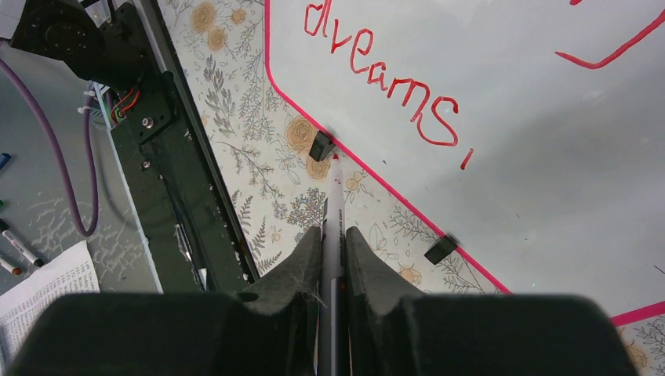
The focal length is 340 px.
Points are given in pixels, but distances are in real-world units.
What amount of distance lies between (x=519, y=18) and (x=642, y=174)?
0.09m

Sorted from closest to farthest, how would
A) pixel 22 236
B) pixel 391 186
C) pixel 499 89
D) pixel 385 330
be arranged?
pixel 385 330, pixel 499 89, pixel 391 186, pixel 22 236

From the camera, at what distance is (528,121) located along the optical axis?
0.18 metres

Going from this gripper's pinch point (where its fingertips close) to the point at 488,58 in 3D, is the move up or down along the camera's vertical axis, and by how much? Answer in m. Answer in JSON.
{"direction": "up", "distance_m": 0.090}

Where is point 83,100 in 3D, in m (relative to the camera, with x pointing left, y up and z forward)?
(0.375, 0.136, 0.499)

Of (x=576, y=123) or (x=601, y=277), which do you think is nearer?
(x=576, y=123)

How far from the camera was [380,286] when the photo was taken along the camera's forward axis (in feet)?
0.27

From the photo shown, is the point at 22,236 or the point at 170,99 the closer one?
the point at 170,99

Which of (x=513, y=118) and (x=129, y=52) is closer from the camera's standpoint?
(x=513, y=118)

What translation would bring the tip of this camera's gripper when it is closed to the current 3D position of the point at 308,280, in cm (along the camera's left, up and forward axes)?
(0.6, -0.5, -6.1)

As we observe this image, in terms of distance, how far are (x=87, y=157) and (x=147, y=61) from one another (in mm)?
167

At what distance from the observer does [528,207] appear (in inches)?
8.27

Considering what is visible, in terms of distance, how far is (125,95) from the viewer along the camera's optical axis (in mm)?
449

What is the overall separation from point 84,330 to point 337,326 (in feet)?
0.25

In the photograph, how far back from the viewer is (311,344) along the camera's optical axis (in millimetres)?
88

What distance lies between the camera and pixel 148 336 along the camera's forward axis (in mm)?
31

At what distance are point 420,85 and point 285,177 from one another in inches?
7.60

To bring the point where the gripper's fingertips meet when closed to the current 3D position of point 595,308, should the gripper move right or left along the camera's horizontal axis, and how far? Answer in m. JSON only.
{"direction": "right", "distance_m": 0.027}

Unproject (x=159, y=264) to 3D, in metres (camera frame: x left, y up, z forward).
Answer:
(0.221, -0.091, 0.424)

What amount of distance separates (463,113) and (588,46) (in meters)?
0.07

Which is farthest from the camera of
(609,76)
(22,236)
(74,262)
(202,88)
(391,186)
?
(22,236)

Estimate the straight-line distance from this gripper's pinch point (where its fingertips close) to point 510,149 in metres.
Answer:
0.12

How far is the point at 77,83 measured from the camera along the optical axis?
508 millimetres

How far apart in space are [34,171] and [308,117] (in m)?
0.49

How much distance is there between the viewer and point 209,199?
0.41 metres

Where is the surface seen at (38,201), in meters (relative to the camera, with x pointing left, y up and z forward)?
(0.462, -0.015, 0.522)

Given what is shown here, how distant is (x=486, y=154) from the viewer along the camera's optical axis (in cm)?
21.3
